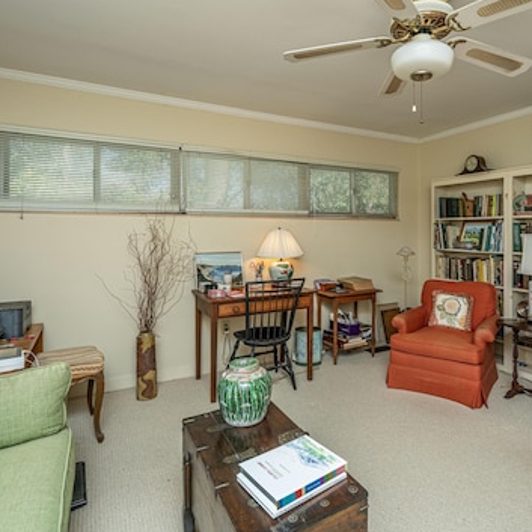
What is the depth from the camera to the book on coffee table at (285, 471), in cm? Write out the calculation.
Edges: (249, 495), (331, 450)
Actual span parallel to the image plane ≈ 29.4 cm
Span in pixels = √((331 - 249)² + (495 - 450)²) = 94 px
Focal length ≈ 390 px
Depth = focal length × actual span / span in pixels = 390 × 29.4 / 94 = 122.0 cm
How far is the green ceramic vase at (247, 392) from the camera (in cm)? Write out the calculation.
Edges: (245, 356), (245, 427)
Actual span parallel to the image plane ≈ 28.3 cm
Span in pixels = 427 - 356 = 71 px
Depth = focal length × actual span / span in pixels = 390 × 28.3 / 71 = 155.5 cm
